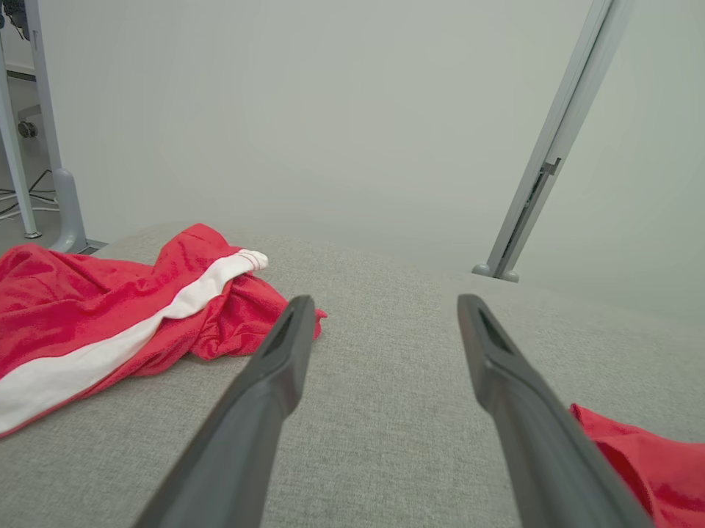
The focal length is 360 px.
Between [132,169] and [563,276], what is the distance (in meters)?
0.976

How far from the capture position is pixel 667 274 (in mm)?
736

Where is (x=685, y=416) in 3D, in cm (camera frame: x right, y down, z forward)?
(28.9, 13.3, 26.8)

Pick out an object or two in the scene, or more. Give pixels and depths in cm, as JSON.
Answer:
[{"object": "red shorts", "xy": [72, 323], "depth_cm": 25.1}]

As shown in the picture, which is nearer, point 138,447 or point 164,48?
point 138,447

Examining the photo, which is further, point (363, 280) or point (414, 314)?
point (363, 280)

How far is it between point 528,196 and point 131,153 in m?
0.829

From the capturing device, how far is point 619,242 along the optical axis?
72.1 cm

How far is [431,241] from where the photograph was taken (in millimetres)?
789

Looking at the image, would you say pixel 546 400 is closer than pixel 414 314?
Yes

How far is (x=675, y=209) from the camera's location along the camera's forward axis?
0.672m

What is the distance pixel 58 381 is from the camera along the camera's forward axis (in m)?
0.208

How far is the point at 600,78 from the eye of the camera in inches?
23.56

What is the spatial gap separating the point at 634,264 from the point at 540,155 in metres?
0.347

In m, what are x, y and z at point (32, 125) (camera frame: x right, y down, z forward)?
(-1.443, -0.629, 1.741)

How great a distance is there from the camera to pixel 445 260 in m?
0.799

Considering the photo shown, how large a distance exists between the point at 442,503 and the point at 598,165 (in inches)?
28.54

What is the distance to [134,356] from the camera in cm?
23.0
